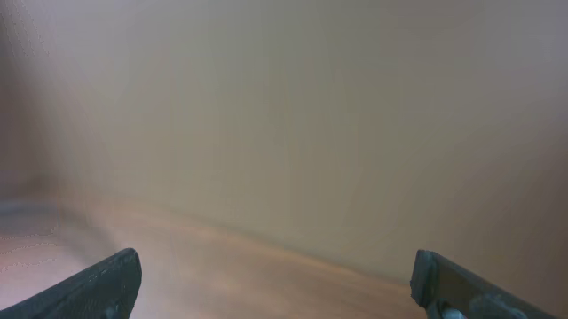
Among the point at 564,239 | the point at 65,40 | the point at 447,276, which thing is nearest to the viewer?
the point at 447,276

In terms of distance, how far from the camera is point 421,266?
0.09m

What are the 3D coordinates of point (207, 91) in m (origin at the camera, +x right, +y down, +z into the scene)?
(-0.170, -0.154, 0.661)

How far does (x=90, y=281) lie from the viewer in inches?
2.73

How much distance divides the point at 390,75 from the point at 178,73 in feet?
1.52

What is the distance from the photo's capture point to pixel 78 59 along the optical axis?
2.453ft

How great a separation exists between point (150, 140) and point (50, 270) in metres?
0.35

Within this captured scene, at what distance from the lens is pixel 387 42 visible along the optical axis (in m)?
0.52

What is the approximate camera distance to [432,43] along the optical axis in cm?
49.5

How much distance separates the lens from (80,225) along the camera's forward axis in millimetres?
751

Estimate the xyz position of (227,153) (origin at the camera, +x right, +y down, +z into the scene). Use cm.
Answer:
(-12.9, -1.2, 69.6)

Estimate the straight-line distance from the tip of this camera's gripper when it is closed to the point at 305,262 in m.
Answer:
0.63

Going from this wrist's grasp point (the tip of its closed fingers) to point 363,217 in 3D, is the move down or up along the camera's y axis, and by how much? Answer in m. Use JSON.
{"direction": "down", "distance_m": 0.095}

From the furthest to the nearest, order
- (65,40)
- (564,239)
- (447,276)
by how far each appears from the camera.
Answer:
(65,40) → (564,239) → (447,276)

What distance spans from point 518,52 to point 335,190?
39.7 centimetres

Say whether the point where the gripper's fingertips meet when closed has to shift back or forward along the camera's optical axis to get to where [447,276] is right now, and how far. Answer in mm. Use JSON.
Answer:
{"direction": "back", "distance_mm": 18}

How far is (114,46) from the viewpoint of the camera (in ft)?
2.30

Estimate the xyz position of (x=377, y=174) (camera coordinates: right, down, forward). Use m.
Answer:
(0.200, 0.032, 0.594)

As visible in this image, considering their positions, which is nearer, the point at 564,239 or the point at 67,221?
the point at 564,239

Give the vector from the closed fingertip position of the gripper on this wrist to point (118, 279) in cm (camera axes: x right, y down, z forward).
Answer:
(-4.6, -0.1, -1.4)

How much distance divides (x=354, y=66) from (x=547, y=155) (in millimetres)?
365

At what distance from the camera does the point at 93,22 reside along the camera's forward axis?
2.288 ft

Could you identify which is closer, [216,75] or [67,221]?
[216,75]

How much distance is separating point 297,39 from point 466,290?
0.56m

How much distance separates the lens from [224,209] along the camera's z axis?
75.3 cm

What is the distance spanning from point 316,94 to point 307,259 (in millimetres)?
392

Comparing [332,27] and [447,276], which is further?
[332,27]
